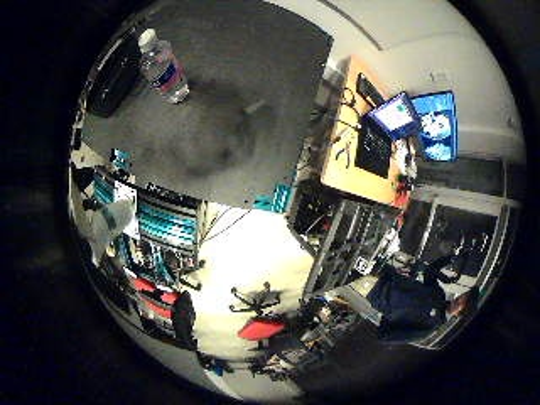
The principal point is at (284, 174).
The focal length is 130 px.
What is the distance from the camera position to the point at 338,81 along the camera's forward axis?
0.952 m

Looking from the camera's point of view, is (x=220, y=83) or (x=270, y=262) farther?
(x=270, y=262)

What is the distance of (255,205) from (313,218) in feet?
3.495

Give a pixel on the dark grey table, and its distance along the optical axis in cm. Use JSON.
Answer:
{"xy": [253, 76], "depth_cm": 33.0}

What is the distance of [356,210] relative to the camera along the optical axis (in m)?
0.489

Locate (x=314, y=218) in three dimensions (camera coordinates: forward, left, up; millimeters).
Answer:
(1303, -243, -496)

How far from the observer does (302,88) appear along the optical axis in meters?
0.411

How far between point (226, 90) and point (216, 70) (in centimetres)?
8.2

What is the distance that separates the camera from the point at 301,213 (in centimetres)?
121.6

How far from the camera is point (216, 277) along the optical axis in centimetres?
103.8

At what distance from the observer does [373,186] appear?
67.9 cm

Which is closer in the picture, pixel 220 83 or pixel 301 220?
pixel 220 83

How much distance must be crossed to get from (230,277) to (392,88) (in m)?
2.360

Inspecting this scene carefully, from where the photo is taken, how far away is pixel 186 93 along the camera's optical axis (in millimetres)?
242

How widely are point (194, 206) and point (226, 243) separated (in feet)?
3.304

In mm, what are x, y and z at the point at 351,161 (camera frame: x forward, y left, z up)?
(563, -278, 48)

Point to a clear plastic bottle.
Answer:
(164, 71)

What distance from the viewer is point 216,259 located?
3.443 feet

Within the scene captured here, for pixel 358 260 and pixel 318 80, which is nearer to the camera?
pixel 318 80
